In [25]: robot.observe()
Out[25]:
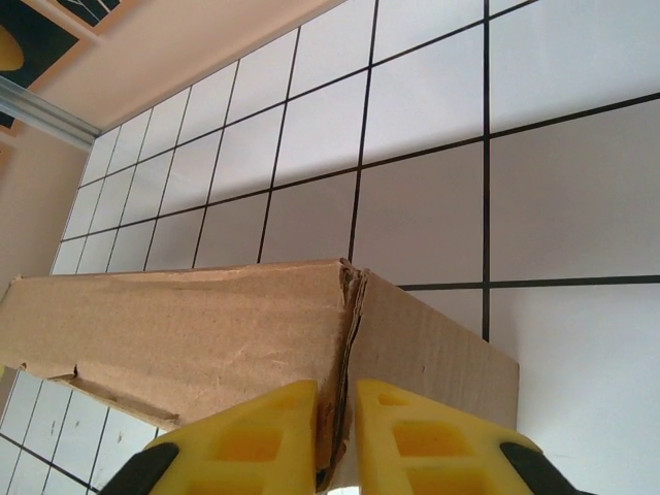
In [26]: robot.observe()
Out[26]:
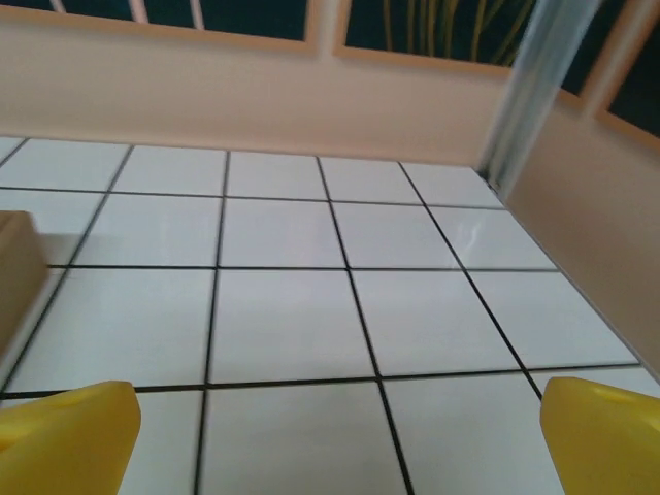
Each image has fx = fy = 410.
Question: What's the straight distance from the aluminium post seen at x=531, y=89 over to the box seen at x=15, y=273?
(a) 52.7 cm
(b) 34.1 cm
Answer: (a)

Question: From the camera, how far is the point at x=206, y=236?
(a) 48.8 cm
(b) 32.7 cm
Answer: (b)

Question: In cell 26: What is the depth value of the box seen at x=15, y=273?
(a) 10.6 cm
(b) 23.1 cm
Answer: (b)

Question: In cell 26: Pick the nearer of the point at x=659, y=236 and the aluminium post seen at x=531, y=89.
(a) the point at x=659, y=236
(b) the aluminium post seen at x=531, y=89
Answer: (a)

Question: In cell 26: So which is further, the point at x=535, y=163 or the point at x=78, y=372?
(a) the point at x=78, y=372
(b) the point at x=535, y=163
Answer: (b)

